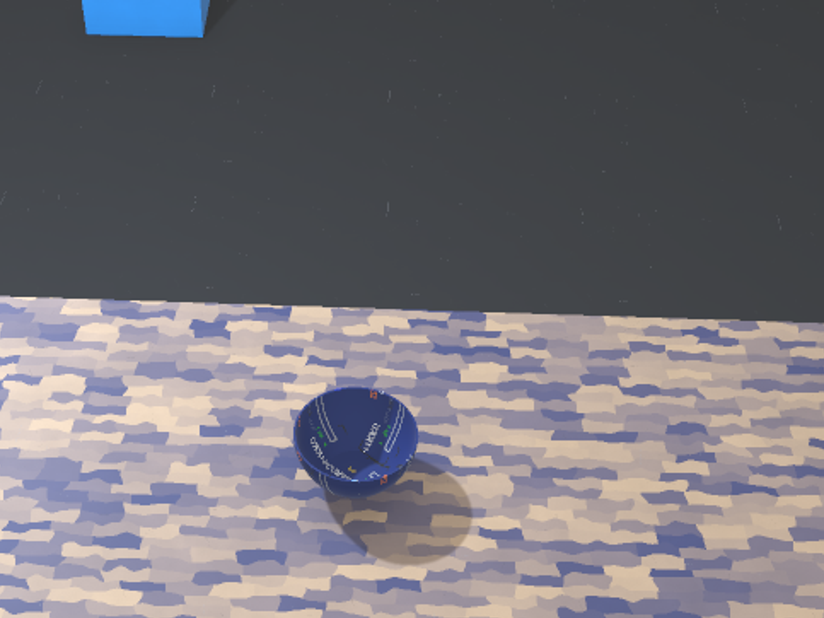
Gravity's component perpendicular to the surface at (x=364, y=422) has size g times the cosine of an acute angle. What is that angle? Approximately 59 deg.
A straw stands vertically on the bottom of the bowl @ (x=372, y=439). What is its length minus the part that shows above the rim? Approximately 5 centimetres.
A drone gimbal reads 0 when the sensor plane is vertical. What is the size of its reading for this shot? Approximately 44 deg.
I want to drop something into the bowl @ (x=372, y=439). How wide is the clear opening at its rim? Approximately 9 centimetres.
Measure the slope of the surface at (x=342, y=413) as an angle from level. Approximately 66 deg.
